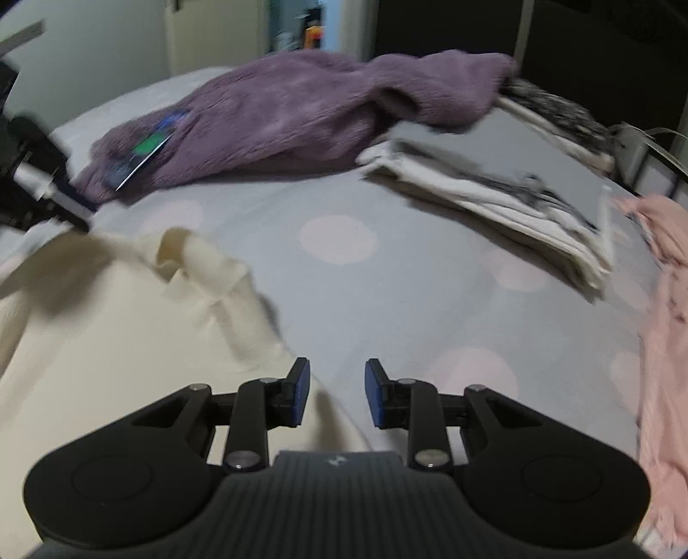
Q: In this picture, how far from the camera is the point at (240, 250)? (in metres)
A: 0.263
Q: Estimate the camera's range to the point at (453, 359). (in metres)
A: 0.206
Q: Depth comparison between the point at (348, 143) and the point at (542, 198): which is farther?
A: point at (348, 143)
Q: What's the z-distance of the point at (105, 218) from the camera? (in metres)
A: 0.291
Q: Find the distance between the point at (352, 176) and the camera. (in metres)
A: 0.351
